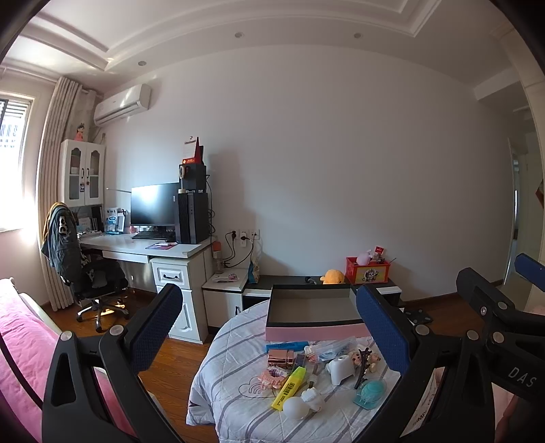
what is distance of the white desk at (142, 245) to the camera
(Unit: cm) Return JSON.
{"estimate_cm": 138.1}

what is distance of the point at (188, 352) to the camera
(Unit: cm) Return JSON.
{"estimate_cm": 121.3}

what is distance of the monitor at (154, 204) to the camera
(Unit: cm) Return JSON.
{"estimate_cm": 161.7}

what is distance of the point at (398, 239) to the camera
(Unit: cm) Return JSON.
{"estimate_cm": 158.5}

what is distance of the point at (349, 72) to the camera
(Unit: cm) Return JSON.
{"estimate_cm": 147.0}

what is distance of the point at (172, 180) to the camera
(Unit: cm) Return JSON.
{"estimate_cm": 173.7}

